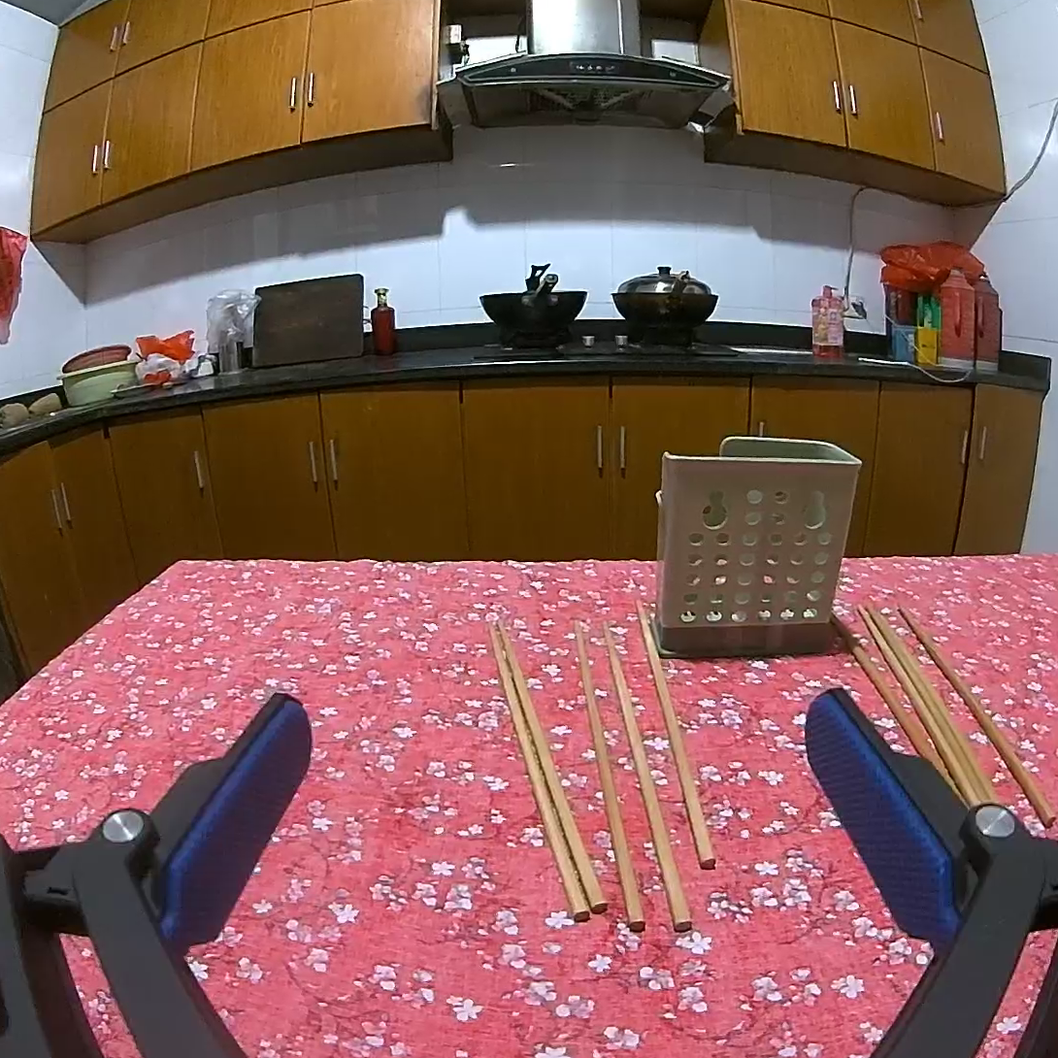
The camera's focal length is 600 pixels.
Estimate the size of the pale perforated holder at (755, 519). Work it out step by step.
Real size ≈ 15.8 cm
Opposite edges: (756, 653), (760, 437)
Size in pixels = √((760 − 756)² + (653 − 437)²) = 216 px
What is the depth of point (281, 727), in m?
0.096
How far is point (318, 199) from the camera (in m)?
1.780
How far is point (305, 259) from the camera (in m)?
1.846
